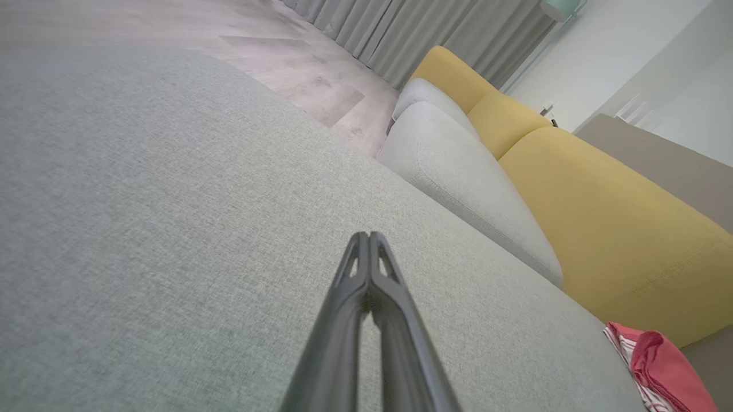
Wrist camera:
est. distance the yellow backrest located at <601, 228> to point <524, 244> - 31 centimeters
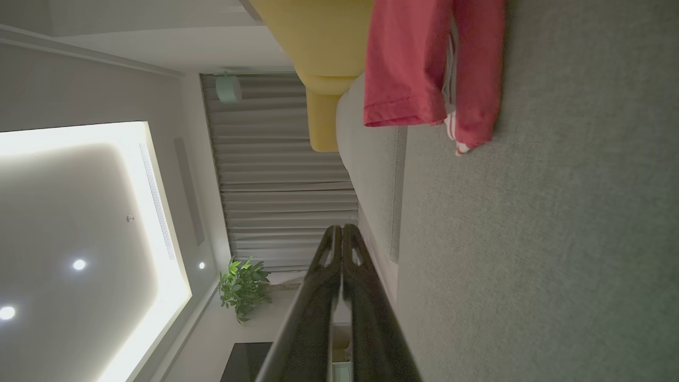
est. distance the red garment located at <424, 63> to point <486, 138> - 6 centimeters
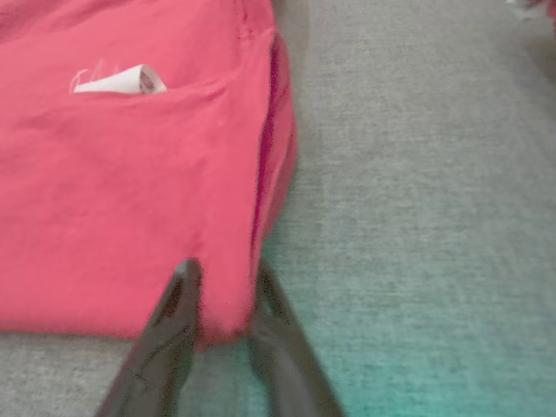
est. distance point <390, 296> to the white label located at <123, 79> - 11 centimeters
